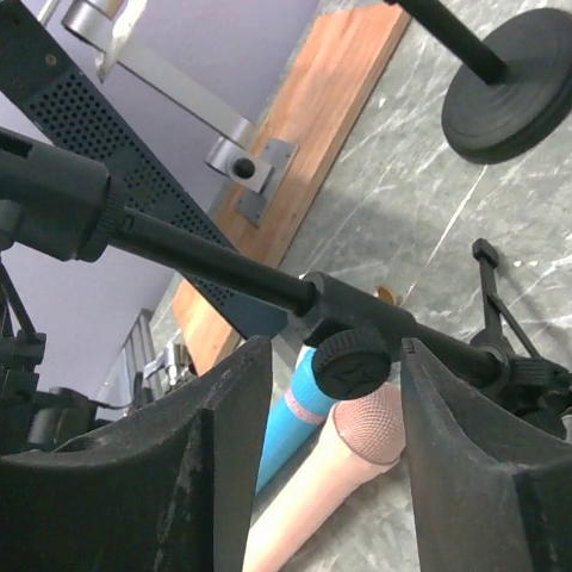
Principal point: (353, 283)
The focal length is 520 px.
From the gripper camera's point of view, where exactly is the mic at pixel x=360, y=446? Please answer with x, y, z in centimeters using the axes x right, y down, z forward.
(0.4, 9.0, 28.7)
